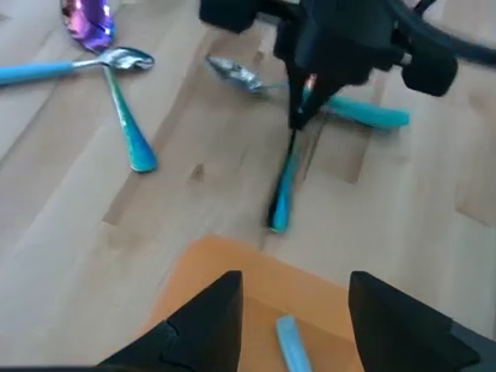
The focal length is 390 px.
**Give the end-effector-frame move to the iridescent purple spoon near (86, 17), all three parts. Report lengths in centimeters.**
left: 17.0 centimeters, up: 10.8 centimeters, forward: 29.3 centimeters

